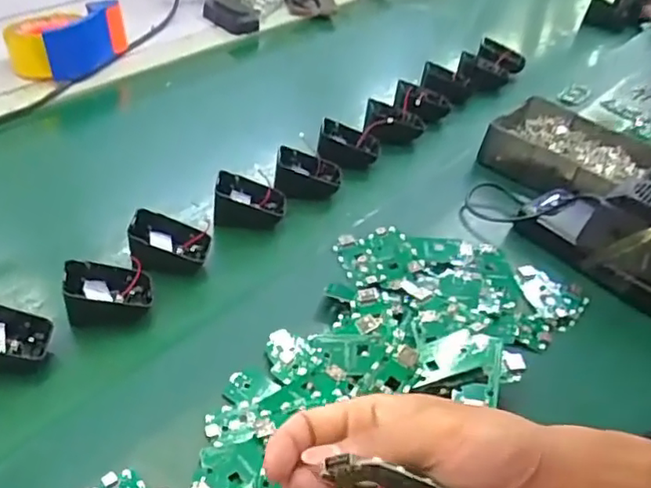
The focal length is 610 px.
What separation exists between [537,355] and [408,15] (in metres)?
0.874

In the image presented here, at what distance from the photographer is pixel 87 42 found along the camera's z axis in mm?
791

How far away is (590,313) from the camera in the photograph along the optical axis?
56.0 centimetres

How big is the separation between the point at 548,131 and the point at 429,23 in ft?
1.932

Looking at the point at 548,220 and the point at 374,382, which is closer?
the point at 374,382

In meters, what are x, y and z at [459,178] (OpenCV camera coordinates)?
(0.141, -0.066, 0.710)

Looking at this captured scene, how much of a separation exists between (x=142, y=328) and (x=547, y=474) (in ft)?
0.998

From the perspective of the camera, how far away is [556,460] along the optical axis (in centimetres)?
27.7

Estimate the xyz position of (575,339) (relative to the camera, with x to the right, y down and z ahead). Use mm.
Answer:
(203, 83, 532)

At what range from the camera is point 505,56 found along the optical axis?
3.071ft

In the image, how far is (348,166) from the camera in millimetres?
670

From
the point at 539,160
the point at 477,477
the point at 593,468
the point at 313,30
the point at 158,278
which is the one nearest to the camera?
the point at 477,477

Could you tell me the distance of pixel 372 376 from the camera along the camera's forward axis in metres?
0.425

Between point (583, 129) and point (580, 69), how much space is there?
47.7 centimetres

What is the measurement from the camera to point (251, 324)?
0.492 metres

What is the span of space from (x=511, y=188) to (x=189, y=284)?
0.367 metres

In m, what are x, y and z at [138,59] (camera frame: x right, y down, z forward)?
(-0.259, -0.249, 0.844)

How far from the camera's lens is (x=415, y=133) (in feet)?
2.437

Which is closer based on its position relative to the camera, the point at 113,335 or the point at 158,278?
the point at 113,335

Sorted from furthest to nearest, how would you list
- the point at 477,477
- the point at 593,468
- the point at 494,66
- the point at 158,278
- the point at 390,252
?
the point at 494,66, the point at 390,252, the point at 158,278, the point at 593,468, the point at 477,477

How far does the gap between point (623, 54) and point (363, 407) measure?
3.532 ft

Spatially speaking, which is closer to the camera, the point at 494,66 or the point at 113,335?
the point at 113,335

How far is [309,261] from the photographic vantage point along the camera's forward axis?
564mm
